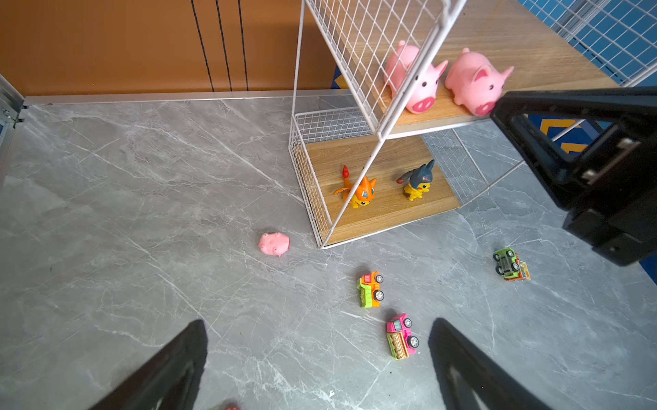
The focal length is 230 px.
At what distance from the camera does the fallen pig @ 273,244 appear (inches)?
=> 13.2in.
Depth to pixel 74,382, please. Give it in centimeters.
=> 25.4cm.
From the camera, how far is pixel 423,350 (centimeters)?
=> 33.5cm.
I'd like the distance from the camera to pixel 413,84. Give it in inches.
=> 5.1in.
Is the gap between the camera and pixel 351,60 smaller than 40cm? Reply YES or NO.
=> YES.
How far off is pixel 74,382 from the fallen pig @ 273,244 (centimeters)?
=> 25.5cm.
